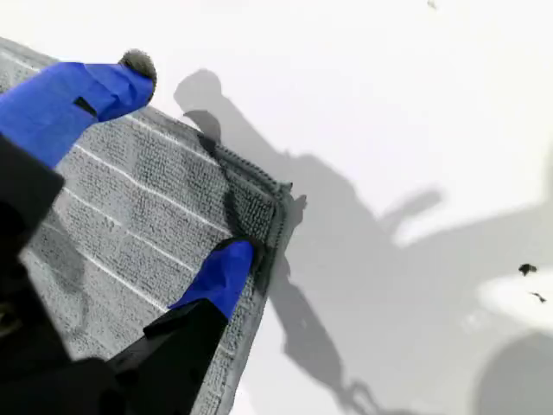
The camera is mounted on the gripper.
> Depth estimate for the point at column 391, row 181, please. Report lengths in centimetres. No need to be exact.
13
> Estimate how far from the lens the point at column 316, row 303 is. Report lengths in centimetres. No need to be exact.
15
> how far is the point at column 509, row 306 from the towel located at column 156, row 217 in real life
Report lengths in centimetres. No need to be exact.
14
> Could you estimate how far the towel located at column 156, row 217 is from the camera in centimetres? No need to be exact.
17
> how far the point at column 105, row 345 from the point at column 316, row 303
Report lengths in centimetres. No need to be exact.
13
> How far off is the point at column 413, row 310 from whoever took this picture in centimetres? No need to be exact.
14
> Note to self: check how much farther the point at column 105, row 345 is from the camera than the point at column 435, row 172. Report lengths in centimetres. No need to be exact.
9
> closer to camera: the point at column 199, row 246 or the point at column 509, row 306?
point at column 509, row 306
